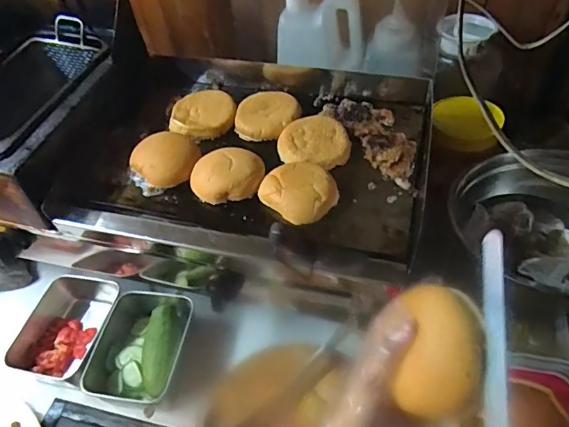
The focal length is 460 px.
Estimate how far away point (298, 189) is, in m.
0.52
